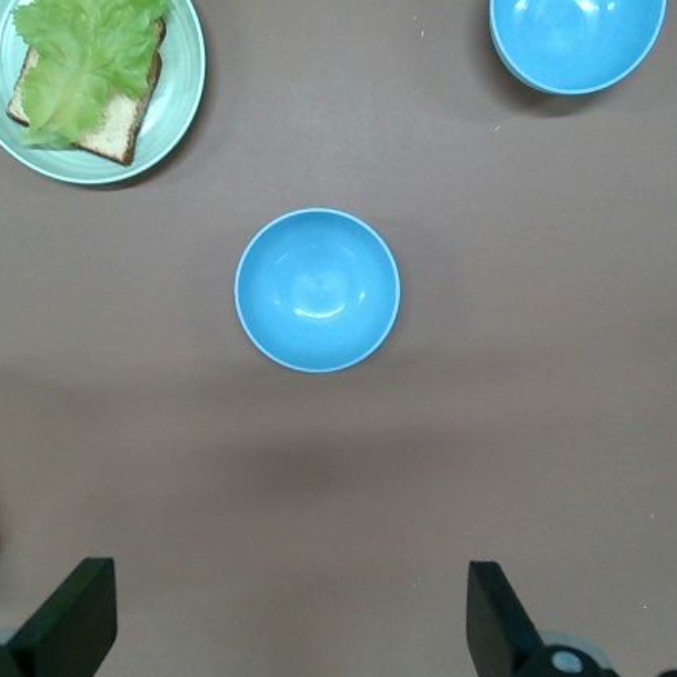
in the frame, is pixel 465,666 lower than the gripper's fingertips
Yes.
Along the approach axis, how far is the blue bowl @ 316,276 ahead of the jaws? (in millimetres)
Approximately 365 mm.
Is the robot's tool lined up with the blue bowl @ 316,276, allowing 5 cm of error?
No.
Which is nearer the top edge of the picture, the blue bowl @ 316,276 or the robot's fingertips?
The blue bowl @ 316,276.
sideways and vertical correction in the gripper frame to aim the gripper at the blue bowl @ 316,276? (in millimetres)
5 mm left, 93 mm up.
